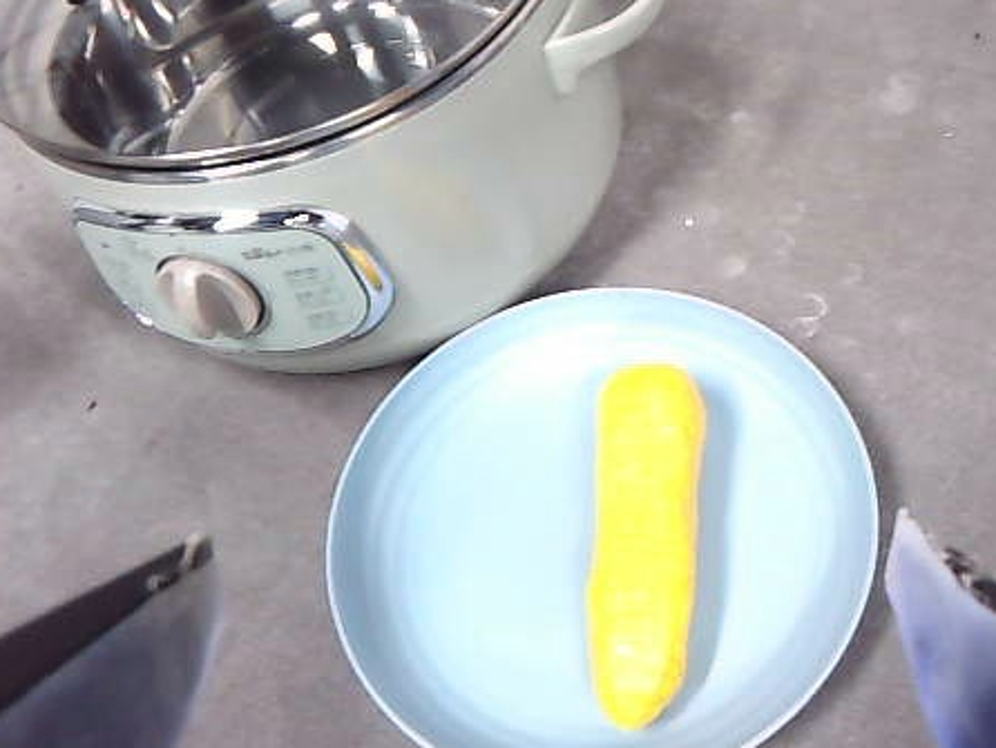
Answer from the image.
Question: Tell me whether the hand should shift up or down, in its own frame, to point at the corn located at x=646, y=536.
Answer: In the gripper frame, pointing straight at the corn located at x=646, y=536 requires the gripper to move down.

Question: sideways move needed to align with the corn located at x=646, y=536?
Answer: Taken left-right from the claw, the corn located at x=646, y=536 is located 2.9 cm right.

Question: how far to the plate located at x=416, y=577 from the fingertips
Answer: The separation between the fingertips and the plate located at x=416, y=577 measures 25.5 cm.

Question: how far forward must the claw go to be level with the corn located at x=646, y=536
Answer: Only counting the approach direction, the corn located at x=646, y=536 is forward of the fingertip plane by 18.0 cm.

